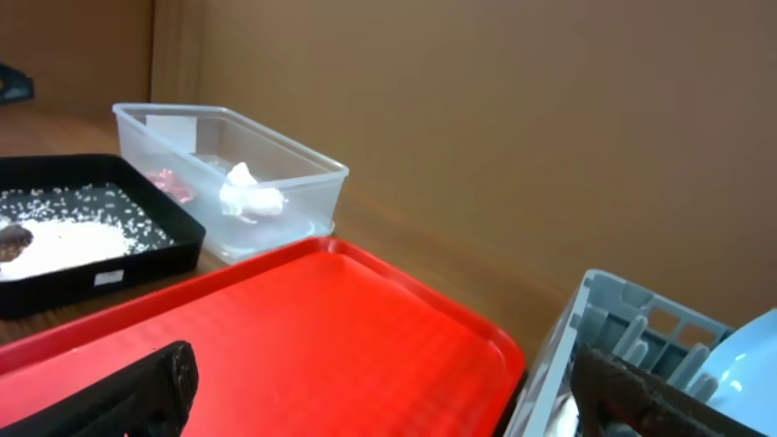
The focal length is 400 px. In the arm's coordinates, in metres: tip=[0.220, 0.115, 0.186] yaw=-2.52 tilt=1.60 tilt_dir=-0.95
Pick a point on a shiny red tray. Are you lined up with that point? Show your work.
Shiny red tray: pixel (341, 352)
Spot straight below the gripper: below the picture
Error right in the picture ≈ 0.008 m
Error up in the picture ≈ 0.218 m
Picture right, in the arm's axes = (cos(yaw), sin(yaw)) = (cos(-2.52), sin(-2.52)) = (-0.813, -0.582)
Picture up, in the arm's axes = (-sin(yaw), cos(yaw)) = (0.582, -0.813)
Move = error right · picture right + error up · picture up = 0.008 · (-0.813, -0.582) + 0.218 · (0.582, -0.813) = (0.120, -0.182) m
Goal = tip + move = (0.220, 0.115) + (0.120, -0.182) = (0.340, -0.067) m
Distance to move = √(0.120² + (-0.182)²) = 0.218 m
Lined up (within 0.02 m)? 0.218 ≥ 0.02, so no
